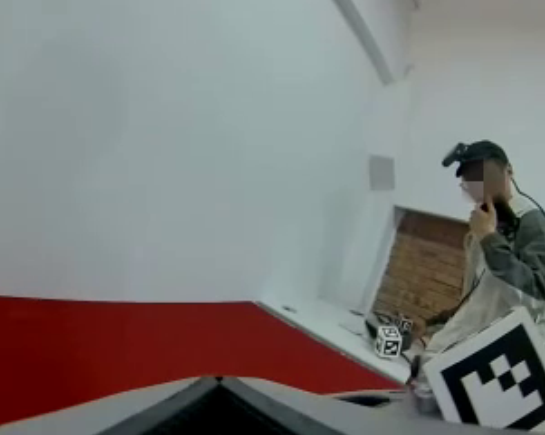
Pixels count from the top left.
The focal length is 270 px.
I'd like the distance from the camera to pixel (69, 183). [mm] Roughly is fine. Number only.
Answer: 475
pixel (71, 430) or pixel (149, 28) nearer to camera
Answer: pixel (71, 430)
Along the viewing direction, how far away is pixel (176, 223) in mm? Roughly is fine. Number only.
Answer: 709
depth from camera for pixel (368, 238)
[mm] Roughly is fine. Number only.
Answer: 1714
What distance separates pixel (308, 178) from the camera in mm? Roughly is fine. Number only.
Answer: 1174
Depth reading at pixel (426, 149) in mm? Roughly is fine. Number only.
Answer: 1647
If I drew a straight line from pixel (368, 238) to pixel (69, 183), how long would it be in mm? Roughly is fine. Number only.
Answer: 1619
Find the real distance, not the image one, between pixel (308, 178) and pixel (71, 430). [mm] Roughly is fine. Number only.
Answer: 1166
